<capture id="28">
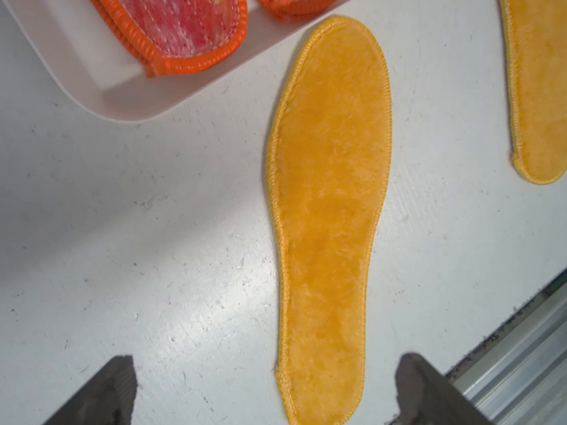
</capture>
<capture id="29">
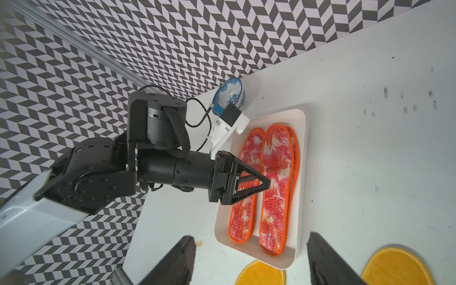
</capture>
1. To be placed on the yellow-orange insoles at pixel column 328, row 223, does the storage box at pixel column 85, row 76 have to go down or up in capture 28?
Down.
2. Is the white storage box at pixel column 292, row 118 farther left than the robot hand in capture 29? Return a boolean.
False
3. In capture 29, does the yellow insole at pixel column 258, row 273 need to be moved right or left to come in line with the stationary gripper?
Left.
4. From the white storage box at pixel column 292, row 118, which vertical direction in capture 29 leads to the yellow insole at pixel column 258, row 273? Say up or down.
Down.
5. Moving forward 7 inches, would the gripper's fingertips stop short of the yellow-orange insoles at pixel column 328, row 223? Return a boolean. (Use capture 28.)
False
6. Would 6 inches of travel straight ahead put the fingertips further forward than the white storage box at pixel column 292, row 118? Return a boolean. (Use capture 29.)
False
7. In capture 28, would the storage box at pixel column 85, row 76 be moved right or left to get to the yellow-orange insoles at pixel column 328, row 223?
Right.
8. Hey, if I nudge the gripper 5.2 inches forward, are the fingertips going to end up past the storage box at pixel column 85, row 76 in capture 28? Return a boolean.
True
